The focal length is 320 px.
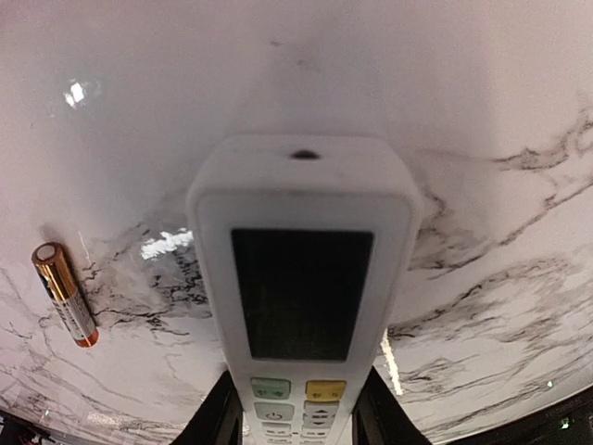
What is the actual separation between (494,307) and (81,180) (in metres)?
0.122

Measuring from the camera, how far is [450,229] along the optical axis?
0.068 m

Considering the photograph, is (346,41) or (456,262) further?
(456,262)

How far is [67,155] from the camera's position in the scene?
6.1 cm

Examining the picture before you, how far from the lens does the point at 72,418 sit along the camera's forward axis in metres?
0.212

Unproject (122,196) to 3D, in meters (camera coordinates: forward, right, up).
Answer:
(0.067, -0.039, 0.006)

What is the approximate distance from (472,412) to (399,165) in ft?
0.561

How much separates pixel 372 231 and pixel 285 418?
0.248ft

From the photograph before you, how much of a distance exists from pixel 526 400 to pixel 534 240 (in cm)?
15.4

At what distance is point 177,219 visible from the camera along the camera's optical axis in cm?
7.0

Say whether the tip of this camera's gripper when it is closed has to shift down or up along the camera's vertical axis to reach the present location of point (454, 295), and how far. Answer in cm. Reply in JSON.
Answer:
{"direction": "up", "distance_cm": 3.0}

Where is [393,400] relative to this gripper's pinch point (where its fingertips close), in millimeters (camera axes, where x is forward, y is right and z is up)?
(-19, 26, 2)

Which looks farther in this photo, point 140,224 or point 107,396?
point 107,396

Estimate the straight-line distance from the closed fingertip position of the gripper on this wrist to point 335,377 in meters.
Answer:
0.026

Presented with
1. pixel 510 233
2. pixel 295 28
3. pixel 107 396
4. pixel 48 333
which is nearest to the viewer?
pixel 295 28

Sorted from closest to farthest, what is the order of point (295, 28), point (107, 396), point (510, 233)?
point (295, 28) → point (510, 233) → point (107, 396)

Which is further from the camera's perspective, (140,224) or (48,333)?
(48,333)

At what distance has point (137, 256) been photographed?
0.078 meters

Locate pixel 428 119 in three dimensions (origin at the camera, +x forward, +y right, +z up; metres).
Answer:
(0.054, 0.026, 0.019)

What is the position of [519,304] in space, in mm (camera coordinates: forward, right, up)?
(83, 75, -28)

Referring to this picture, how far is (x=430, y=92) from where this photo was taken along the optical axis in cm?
5.1

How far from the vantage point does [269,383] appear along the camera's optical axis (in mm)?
76

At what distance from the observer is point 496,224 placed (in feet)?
0.218

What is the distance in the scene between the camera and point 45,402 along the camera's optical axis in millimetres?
200

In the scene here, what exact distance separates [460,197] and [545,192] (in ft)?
0.082

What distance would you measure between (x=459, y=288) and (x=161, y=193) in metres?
0.081

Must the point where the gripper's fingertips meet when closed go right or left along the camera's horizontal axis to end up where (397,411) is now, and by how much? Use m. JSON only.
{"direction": "right", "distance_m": 0.026}
